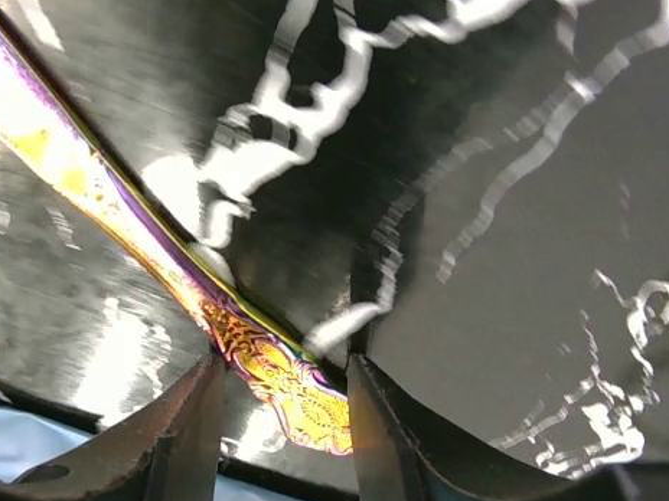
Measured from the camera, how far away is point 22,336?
143 mm

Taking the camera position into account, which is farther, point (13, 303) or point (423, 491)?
point (13, 303)

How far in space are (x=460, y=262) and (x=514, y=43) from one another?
0.157ft

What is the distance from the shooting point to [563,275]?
0.135m

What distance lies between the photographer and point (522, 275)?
135 millimetres

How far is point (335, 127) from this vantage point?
0.114 metres

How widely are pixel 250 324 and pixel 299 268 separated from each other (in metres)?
0.020

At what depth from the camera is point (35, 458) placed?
0.168m

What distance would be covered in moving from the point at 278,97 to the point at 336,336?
6.3 cm

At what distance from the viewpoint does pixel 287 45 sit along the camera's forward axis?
0.344ft

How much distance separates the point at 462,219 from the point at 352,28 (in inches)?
1.84

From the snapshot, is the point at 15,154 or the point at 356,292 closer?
the point at 15,154

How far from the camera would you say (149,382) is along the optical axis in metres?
0.153

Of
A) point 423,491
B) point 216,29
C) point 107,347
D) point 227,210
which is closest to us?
point 423,491

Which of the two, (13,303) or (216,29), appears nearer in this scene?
(216,29)

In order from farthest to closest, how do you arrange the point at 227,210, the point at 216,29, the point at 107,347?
the point at 107,347 → the point at 227,210 → the point at 216,29

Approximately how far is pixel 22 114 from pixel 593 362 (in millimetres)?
147

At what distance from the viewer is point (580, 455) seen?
0.173 meters

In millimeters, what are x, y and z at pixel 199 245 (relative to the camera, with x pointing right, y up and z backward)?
(-31, 1, -128)

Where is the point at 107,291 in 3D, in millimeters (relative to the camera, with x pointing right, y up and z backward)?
(-56, -10, -135)

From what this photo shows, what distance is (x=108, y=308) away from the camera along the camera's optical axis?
138 mm

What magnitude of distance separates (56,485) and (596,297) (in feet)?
0.403

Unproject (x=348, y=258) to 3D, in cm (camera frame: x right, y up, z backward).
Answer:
(0.3, -0.2, -13.1)
